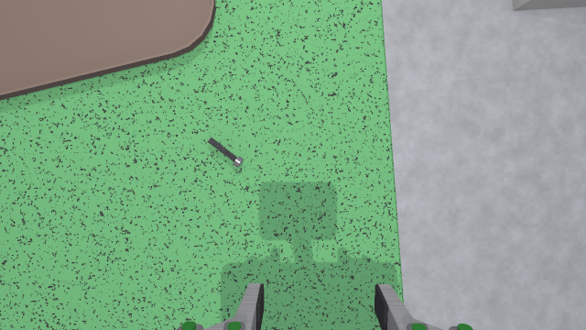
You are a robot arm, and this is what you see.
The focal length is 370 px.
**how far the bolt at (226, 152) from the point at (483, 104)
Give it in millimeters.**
I get 1202 mm.

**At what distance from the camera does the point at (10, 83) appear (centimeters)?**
31.6 cm, roughly.

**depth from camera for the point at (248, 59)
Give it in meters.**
0.331 m, roughly.

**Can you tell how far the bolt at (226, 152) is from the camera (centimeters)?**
Depth: 32.4 cm.

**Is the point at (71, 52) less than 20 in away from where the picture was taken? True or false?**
true

